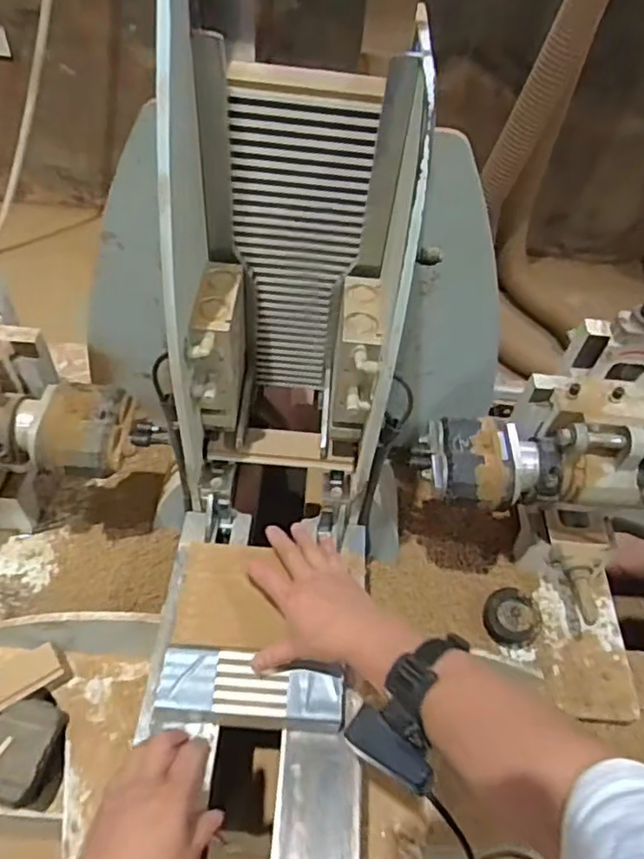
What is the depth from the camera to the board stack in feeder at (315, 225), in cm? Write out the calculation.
Edges: (307, 69), (272, 385)
Physical size parallel to the image plane ≈ 34.3 cm
Size in pixels = √((307 − 272)² + (385 − 69)²) = 318 px
Focal length ≈ 610 px
Distance = focal length × physical size ÷ size in pixels = 610 × 34.3 ÷ 318 = 65.8 cm
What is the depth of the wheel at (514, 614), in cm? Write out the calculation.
Edges: (509, 587), (509, 647)
Physical size parallel to the image plane ≈ 8.6 cm
Size in pixels = 647 − 587 = 60 px
Distance = focal length × physical size ÷ size in pixels = 610 × 8.6 ÷ 60 = 87.4 cm
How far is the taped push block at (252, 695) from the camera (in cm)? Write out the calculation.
Edges: (156, 690), (344, 690)
Physical size parallel to the image plane ≈ 18.3 cm
Size in pixels = 344 − 156 = 188 px
Distance = focal length × physical size ÷ size in pixels = 610 × 18.3 ÷ 188 = 59.4 cm
